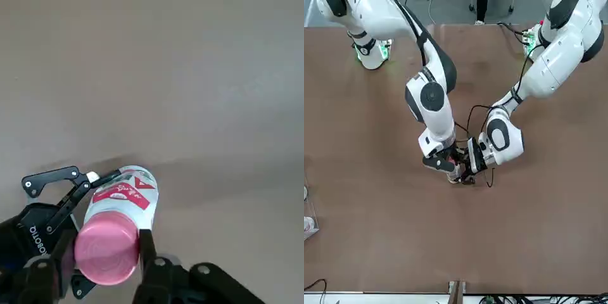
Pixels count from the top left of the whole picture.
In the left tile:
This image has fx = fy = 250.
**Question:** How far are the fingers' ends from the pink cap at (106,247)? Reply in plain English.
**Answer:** 17 millimetres.

